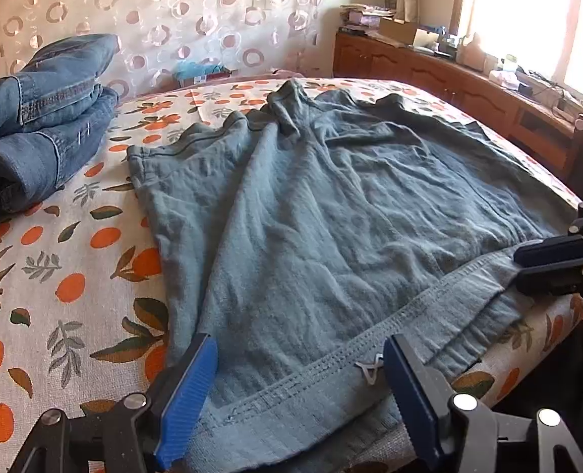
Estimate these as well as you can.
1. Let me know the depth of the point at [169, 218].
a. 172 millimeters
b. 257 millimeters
a.
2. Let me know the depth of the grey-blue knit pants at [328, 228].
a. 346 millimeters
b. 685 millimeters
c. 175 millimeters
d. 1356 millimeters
c.
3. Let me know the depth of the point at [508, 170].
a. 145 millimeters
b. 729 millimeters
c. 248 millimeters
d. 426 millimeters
c.
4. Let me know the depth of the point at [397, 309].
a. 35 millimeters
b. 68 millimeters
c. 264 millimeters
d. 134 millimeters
d.
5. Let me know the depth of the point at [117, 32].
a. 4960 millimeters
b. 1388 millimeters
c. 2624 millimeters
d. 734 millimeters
b.
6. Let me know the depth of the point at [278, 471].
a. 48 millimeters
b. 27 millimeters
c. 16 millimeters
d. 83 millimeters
d.
